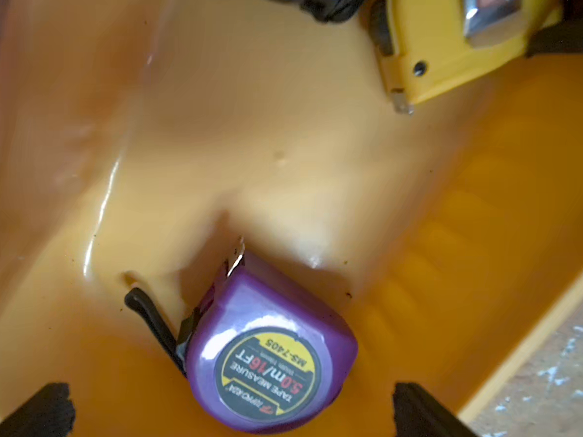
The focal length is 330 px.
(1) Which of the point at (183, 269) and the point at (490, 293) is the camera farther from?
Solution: When the point at (183, 269) and the point at (490, 293) are compared by camera distance, the farther is the point at (183, 269).
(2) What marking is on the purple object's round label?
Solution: Text including "5.0m/16FT" and "MS-7405"
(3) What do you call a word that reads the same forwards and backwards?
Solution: A palindrome
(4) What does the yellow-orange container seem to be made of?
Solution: It seems to be made of smooth, shiny plastic.
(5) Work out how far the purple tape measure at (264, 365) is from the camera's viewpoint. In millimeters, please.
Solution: Along the camera's viewing axis, the purple tape measure at (264, 365) is 144 millimeters out.
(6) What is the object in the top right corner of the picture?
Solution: It looks like a yellow tape measure with a black strap.
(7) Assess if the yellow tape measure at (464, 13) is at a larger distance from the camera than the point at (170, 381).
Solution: no
